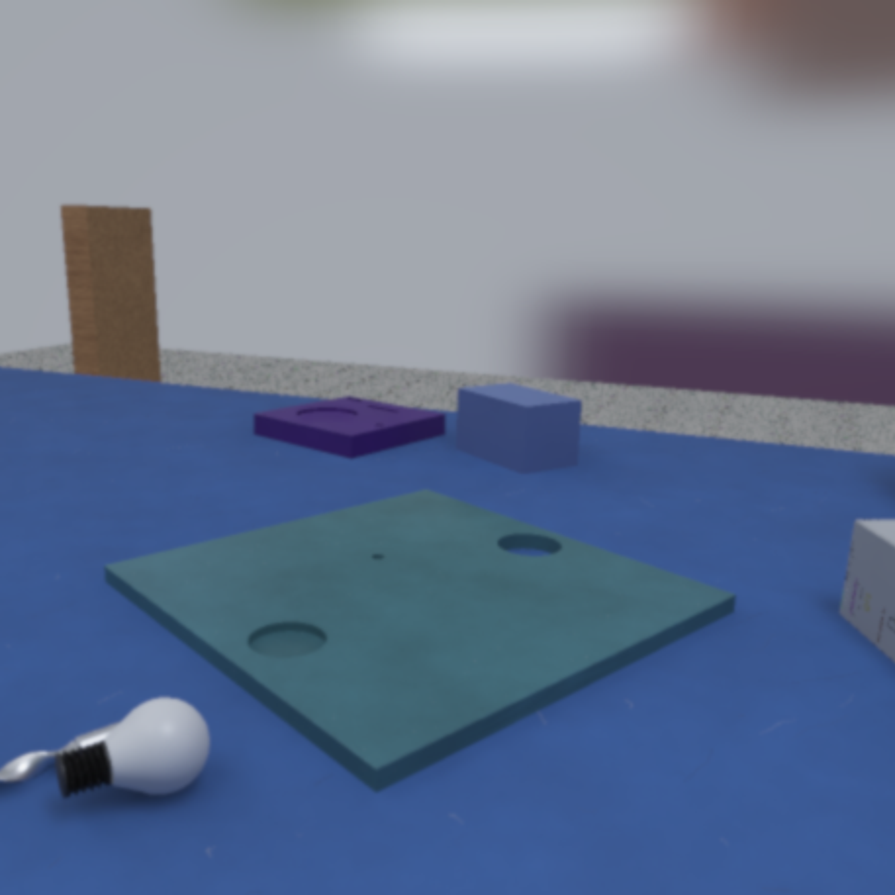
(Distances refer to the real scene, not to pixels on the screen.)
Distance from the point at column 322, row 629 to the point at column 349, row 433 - 0.32 m
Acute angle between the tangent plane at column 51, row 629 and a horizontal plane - 0 deg
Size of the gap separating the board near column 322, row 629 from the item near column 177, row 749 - 0.04 m
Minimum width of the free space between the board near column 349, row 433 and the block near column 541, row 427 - 0.04 m
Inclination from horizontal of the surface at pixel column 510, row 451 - 90 deg
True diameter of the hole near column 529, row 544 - 0.03 m
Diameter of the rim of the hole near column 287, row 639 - 0.03 m
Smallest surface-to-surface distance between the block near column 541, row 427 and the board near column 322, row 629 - 0.10 m
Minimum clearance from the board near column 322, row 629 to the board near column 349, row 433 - 0.12 m
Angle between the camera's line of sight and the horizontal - 14 deg
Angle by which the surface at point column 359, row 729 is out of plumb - 90 deg
